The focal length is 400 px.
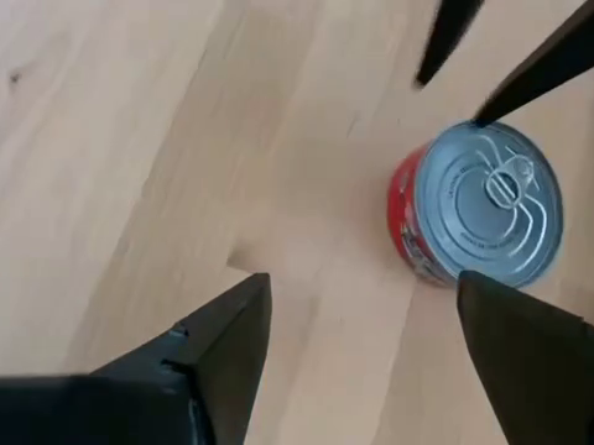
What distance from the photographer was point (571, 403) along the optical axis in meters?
0.062

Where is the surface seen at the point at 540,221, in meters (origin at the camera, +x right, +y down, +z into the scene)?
(0.111, 0.000, 0.176)

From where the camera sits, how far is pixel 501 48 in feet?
0.796

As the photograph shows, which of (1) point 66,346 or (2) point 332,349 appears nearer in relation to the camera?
(1) point 66,346

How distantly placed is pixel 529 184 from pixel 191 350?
17.1 cm

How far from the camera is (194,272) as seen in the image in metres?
0.185

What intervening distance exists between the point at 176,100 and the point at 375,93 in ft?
0.340

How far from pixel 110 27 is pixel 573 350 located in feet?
0.713

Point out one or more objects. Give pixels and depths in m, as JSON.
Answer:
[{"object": "silver lid", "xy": [483, 211], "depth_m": 0.173}]

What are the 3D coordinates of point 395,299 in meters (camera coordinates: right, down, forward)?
(0.051, 0.040, 0.203)

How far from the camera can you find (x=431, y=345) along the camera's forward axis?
8.00 inches

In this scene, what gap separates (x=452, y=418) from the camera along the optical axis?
0.200 meters

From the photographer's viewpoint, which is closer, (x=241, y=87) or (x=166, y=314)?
(x=166, y=314)

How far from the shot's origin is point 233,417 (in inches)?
2.96

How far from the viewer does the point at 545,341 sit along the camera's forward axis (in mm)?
67

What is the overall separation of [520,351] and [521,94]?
0.080 meters

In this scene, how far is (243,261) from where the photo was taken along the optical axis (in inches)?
7.48
